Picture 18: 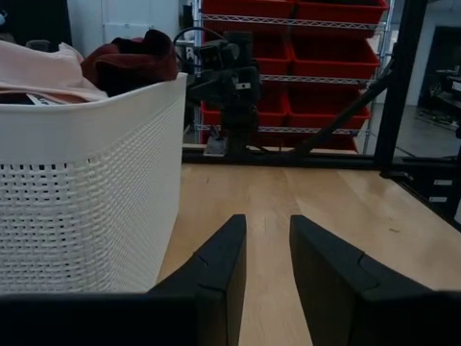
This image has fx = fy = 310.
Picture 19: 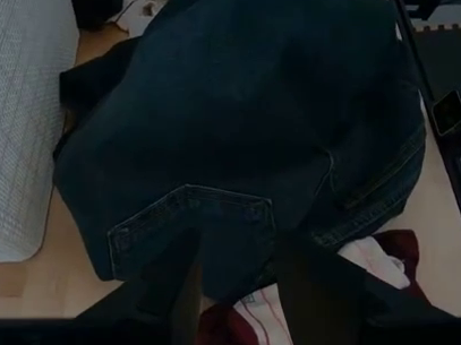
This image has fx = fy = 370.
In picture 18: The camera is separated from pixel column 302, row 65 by 1.99 meters.
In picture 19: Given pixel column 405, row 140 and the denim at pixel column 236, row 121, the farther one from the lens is pixel column 405, row 140.
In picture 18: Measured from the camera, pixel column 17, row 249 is 0.15 meters away.
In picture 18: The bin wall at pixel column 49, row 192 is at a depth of 0.14 meters.
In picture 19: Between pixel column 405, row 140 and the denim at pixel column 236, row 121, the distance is 0.20 meters.
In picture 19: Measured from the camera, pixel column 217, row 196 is 0.28 meters away.
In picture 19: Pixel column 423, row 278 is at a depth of 0.39 meters.
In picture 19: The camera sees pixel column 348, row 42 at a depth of 0.25 meters.
